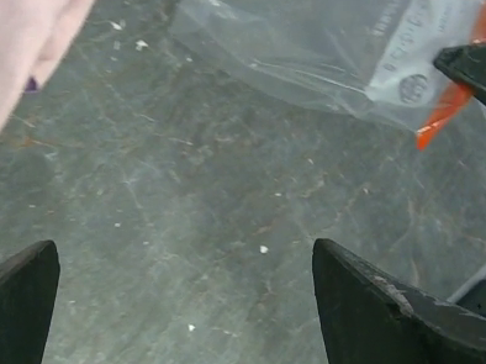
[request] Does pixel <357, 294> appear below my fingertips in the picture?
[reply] Yes
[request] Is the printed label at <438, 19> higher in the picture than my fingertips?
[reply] Yes
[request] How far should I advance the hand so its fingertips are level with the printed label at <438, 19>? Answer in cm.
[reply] 23.7 centimeters
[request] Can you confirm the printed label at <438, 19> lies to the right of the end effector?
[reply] Yes
